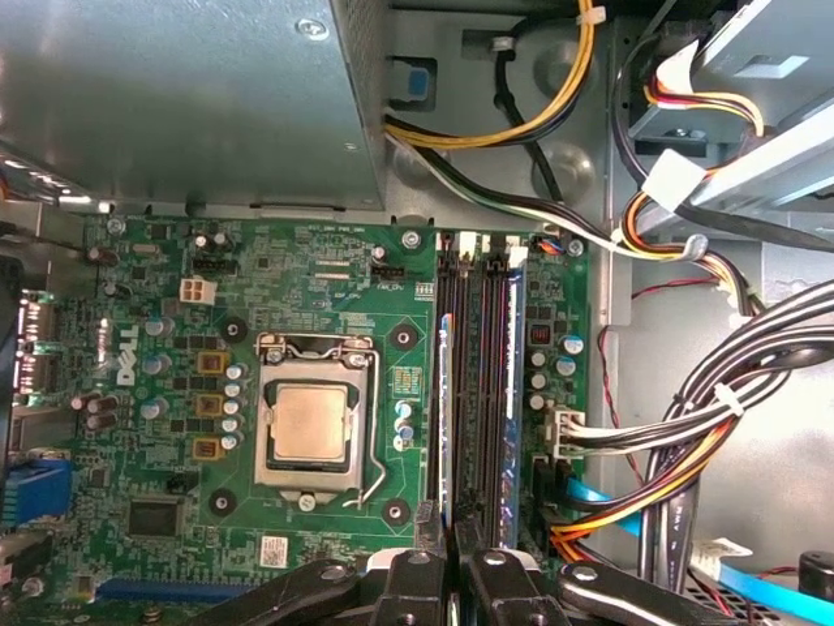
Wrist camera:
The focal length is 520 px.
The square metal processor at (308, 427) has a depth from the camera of twenty-two centimetres.
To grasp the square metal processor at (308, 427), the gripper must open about three centimetres.
